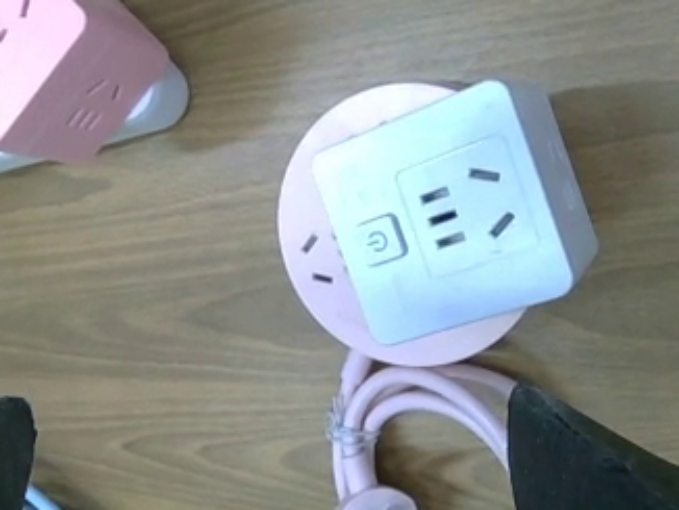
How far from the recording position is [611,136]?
284mm

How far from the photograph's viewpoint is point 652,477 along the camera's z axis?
3.92 inches

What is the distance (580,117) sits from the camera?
0.287m

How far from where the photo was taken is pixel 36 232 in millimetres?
400

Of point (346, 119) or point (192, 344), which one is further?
point (192, 344)

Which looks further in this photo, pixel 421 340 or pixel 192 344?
pixel 192 344

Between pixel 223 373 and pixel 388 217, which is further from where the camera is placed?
pixel 223 373

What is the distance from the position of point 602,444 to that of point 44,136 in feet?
0.777

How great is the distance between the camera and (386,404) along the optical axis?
12.36 inches

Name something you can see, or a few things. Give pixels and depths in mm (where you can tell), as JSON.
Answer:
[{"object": "pink cube", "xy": [21, 48], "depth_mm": 268}, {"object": "round pink socket", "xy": [323, 215]}, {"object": "coiled cable", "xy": [425, 506]}, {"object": "white cube", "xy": [453, 211], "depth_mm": 221}]

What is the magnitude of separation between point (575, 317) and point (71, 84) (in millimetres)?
194

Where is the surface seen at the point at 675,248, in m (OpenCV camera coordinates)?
(0.112, -0.002, 0.281)

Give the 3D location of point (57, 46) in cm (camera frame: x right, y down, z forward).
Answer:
(-9.1, -6.7, 26.5)

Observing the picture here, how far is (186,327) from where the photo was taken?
37.1cm

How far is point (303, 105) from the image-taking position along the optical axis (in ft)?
1.079

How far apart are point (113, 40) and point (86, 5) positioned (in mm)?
15

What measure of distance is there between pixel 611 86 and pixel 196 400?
221 millimetres

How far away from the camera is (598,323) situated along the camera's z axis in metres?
0.296
